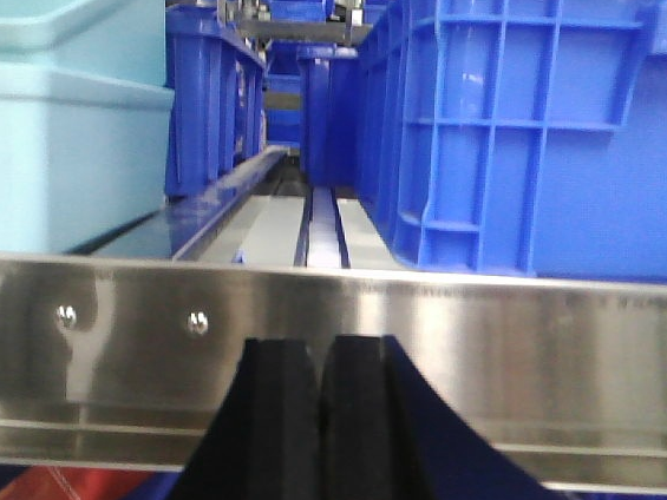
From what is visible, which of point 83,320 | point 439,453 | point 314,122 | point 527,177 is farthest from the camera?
point 314,122

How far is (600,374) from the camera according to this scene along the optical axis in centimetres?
25.8

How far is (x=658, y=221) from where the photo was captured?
319 mm

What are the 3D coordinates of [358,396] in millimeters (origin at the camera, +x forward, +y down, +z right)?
(94, 23, 4)

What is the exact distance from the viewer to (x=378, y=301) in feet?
0.830

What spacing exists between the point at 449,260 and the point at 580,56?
121 mm

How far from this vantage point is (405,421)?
8.5 cm

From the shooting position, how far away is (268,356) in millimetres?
103

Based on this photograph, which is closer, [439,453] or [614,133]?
[439,453]

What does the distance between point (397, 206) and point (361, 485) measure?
11.34 inches

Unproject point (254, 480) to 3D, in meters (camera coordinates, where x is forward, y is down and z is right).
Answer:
(0.074, 0.029, -0.010)

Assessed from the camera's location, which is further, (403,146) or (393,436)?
(403,146)

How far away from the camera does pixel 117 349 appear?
25.1 cm

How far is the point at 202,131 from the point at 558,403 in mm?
429

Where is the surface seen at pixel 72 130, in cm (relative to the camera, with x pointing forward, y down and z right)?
(30.4, -6.3, -13.8)

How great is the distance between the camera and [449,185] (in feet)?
1.010

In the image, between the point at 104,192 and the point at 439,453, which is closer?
the point at 439,453

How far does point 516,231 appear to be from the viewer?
1.027 feet

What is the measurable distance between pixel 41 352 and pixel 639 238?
299 mm

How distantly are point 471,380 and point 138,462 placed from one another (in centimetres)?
14.6

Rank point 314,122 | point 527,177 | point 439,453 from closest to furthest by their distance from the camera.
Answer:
point 439,453 < point 527,177 < point 314,122

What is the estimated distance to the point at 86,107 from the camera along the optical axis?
0.320m

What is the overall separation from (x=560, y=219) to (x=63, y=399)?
10.08 inches
